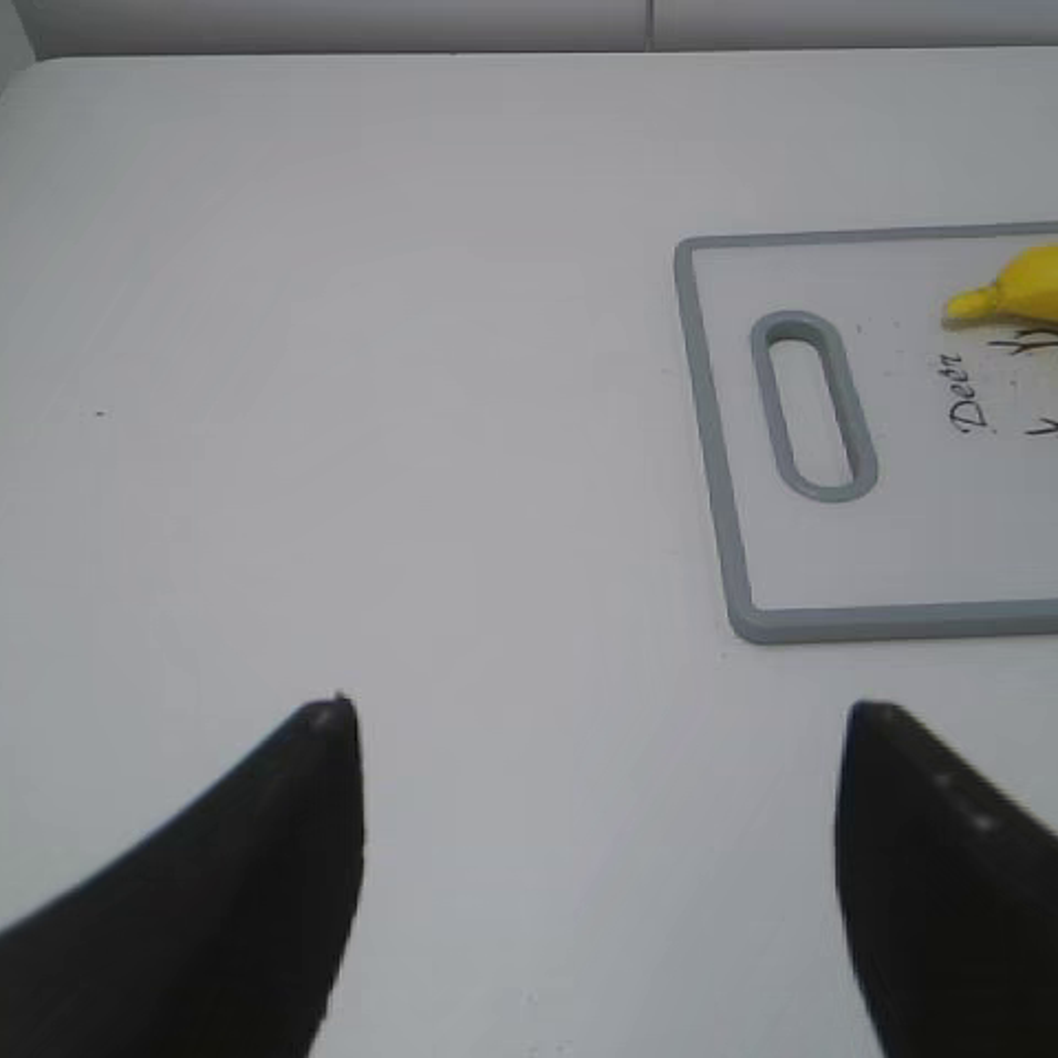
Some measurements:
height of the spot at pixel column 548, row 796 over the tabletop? approx. 0 mm
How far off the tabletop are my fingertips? approx. 220 mm
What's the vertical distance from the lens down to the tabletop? approx. 333 mm
